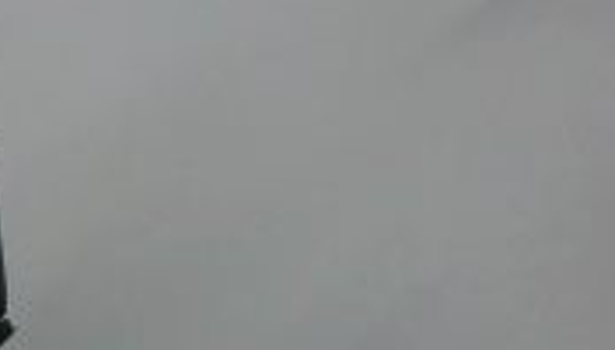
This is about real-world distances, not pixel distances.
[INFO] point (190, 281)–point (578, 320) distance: 11.6 cm
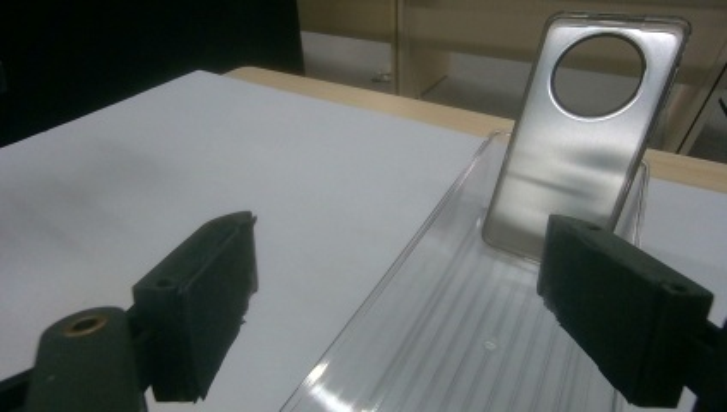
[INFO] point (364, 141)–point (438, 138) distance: 8.2 cm
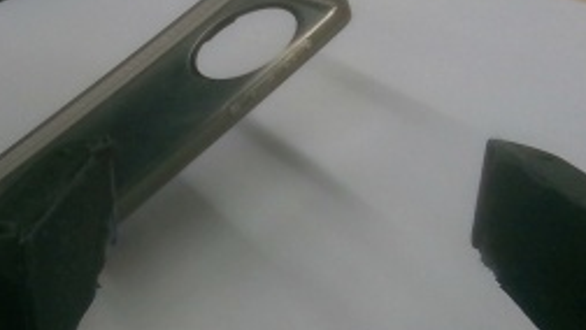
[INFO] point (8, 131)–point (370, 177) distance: 22.7 cm
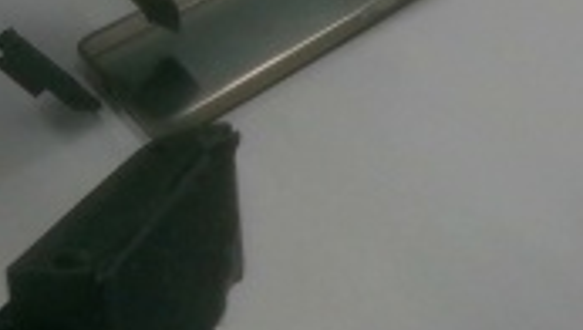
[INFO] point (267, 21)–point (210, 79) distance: 4.1 cm
